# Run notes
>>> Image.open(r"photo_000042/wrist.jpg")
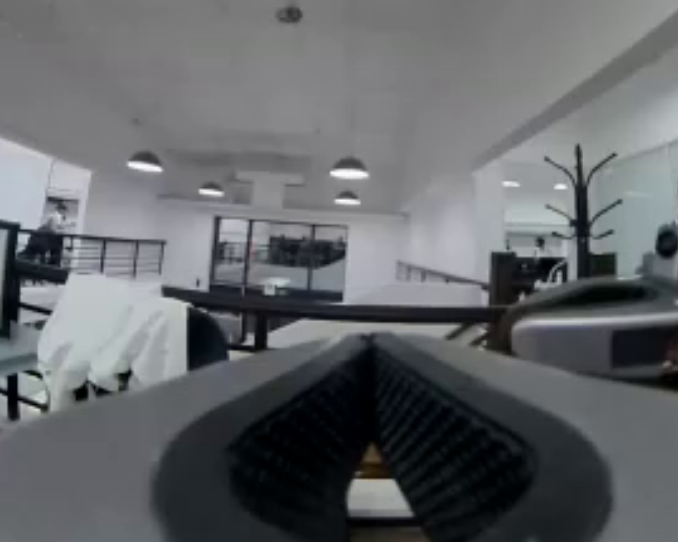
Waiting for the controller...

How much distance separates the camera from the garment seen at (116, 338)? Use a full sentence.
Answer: The estimated depth of the garment seen at (116, 338) from the camera is 61 centimetres.
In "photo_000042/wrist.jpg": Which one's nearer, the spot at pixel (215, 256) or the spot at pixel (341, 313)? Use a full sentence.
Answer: When the spot at pixel (215, 256) and the spot at pixel (341, 313) are compared by distance to the camera, the closer is the spot at pixel (341, 313).
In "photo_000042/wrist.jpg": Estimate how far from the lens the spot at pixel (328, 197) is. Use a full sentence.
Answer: The spot at pixel (328, 197) is at a depth of 725 centimetres.
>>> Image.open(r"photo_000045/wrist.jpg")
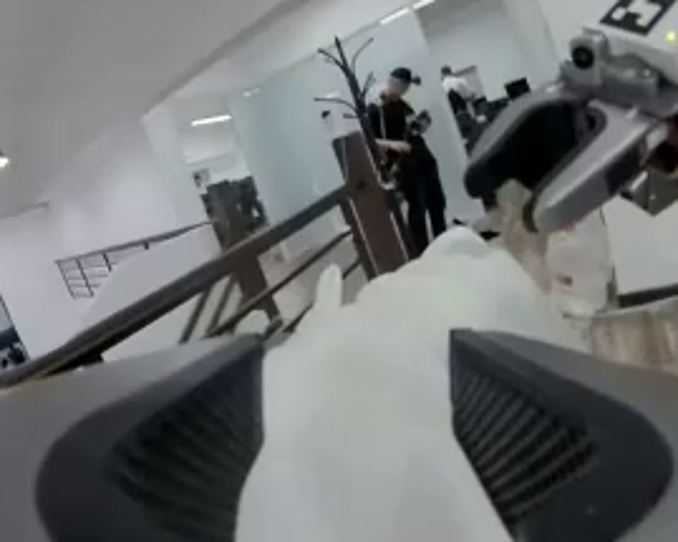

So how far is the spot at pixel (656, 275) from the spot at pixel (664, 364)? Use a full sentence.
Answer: The distance separating the spot at pixel (656, 275) and the spot at pixel (664, 364) is roughly 50 centimetres.
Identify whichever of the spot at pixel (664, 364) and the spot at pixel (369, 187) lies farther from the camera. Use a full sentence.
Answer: Checking the spot at pixel (664, 364) against the spot at pixel (369, 187), the farther from the camera turns out to be the spot at pixel (369, 187).
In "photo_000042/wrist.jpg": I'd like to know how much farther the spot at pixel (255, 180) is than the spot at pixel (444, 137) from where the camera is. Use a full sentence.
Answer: Subtracting the depth of the spot at pixel (444, 137) from that of the spot at pixel (255, 180) gives 265 centimetres.
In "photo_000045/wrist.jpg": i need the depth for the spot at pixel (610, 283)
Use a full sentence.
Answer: The scene depth at the spot at pixel (610, 283) is 184 centimetres.
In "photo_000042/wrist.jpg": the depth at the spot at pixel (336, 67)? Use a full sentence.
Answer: The camera is separated from the spot at pixel (336, 67) by 423 centimetres.
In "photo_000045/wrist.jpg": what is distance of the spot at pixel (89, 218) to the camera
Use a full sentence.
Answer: The picture puts the spot at pixel (89, 218) at a depth of 486 centimetres.
